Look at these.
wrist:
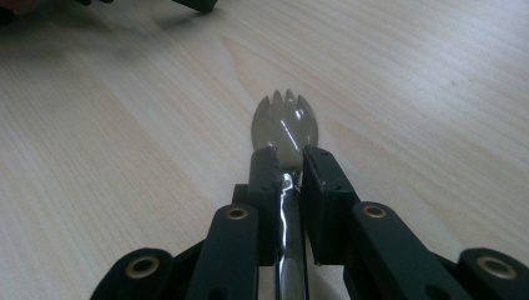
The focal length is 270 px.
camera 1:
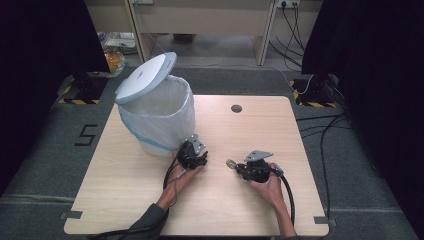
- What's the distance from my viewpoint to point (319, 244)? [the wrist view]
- Approx. 7.6 centimetres
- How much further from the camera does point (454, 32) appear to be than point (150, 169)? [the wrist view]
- Approx. 3.8 centimetres
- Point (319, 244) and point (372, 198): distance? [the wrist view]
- Approx. 5.1 centimetres
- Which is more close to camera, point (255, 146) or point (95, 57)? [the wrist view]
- Point (255, 146)
